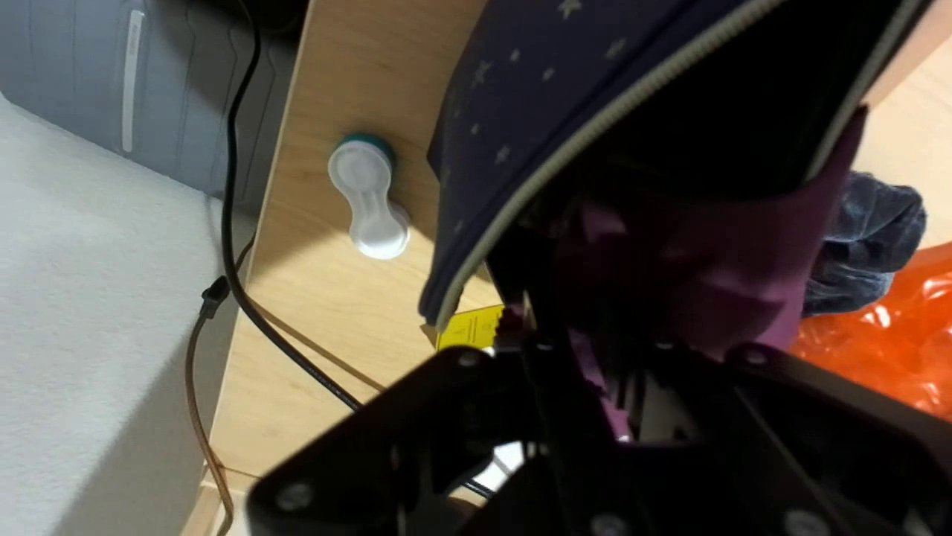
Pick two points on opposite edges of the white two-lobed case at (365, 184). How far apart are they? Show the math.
True size ≈ 6.6 cm
Edges: (353, 134), (384, 260)
Apparent size = √((384 − 353)² + (260 − 134)²) = 130 px
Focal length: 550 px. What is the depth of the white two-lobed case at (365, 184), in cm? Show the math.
Distance from the camera = focal length × true size / apparent size = 550 × 6.6 / 130 = 27.9 cm
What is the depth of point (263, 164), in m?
0.94
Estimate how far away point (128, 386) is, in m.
0.74
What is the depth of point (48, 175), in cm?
89.4
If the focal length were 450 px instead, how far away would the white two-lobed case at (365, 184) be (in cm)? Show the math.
Distance from the camera = focal length × true size / apparent size = 450 × 6.6 / 130 = 22.8 cm
